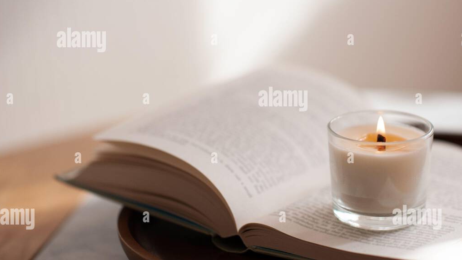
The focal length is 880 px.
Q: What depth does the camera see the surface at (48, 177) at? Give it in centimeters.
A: 78.1 cm.
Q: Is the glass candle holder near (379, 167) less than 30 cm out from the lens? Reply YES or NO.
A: NO.
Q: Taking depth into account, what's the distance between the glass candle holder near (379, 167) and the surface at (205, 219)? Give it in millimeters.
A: 125 mm.
